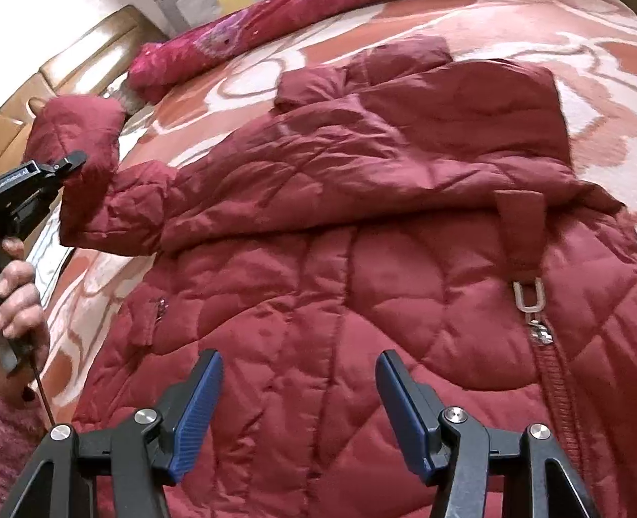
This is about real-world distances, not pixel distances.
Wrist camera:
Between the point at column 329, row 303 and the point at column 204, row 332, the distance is eleven centimetres.
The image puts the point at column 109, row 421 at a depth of twenty-one centimetres.
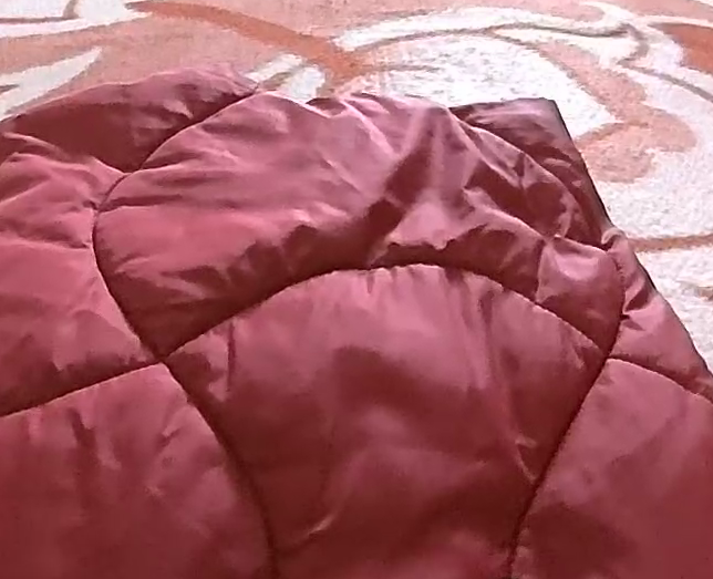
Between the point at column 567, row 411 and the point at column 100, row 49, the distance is fifty-four centimetres.
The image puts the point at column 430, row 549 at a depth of fifteen centimetres.
